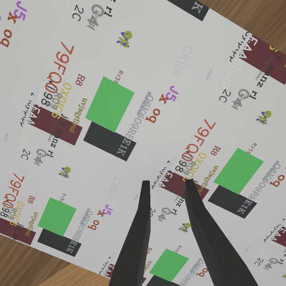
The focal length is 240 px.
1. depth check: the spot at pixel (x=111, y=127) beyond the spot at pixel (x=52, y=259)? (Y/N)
N.
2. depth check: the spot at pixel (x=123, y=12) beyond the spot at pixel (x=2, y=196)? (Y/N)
N.
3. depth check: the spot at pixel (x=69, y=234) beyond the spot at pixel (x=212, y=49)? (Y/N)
Y.
